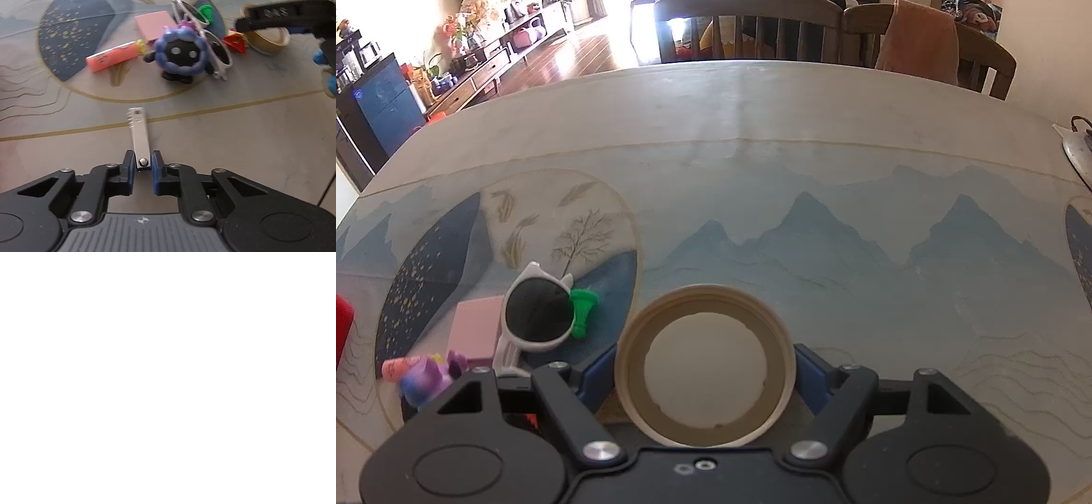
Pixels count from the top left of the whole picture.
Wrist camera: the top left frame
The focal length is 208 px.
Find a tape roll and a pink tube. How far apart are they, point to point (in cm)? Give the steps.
Tape roll: at (269, 42), depth ≈ 20.9 cm
Pink tube: at (113, 57), depth ≈ 19.9 cm
Gap in the image plane ≈ 18.5 cm
Depth gap = 20.9 - 19.9 = 1.0 cm
Straight-line distance = sqrt(gap in the image plane^2 + depth gap^2) = sqrt(18.5^2 + 1.0^2) = 18.5 cm
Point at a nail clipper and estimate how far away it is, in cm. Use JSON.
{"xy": [138, 134], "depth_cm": 17.4}
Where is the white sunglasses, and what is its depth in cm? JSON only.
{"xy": [202, 38], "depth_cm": 17.4}
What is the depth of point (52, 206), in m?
0.06
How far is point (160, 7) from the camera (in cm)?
25.3
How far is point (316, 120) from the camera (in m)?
0.19
